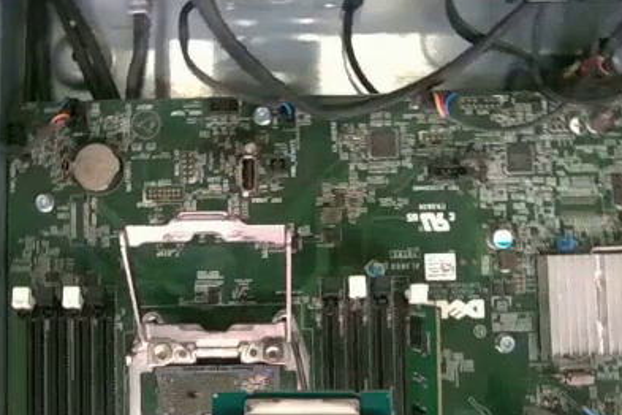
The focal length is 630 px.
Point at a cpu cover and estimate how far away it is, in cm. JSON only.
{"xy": [206, 266], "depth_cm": 26.7}
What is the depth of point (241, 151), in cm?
27.0
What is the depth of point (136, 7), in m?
0.28
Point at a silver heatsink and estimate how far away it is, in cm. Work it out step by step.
Position in the image: (600, 306)
Edges: (595, 251), (601, 357)
Apparent span = sqrt((601 - 595)^2 + (357 - 251)^2) = 106 px
Physical span: about 4.3 cm
Distance from the camera = focal length * physical span / apparent span = 630 * 4.3 / 106 = 25.6 cm
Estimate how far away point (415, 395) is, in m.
0.25
